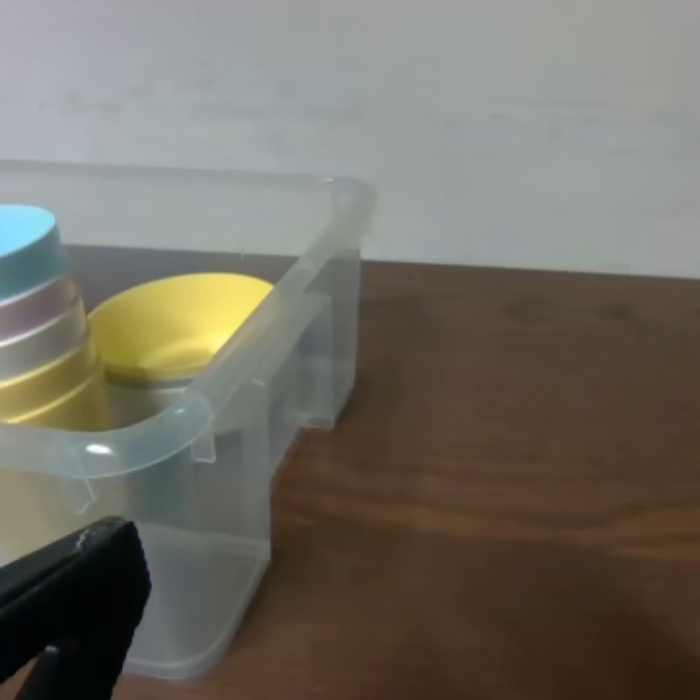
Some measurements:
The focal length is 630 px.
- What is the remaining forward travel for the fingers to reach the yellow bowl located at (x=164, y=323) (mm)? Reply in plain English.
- Around 288 mm forward.
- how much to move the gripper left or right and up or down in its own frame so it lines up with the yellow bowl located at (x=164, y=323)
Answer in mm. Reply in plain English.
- It's 171 mm left and 77 mm down.
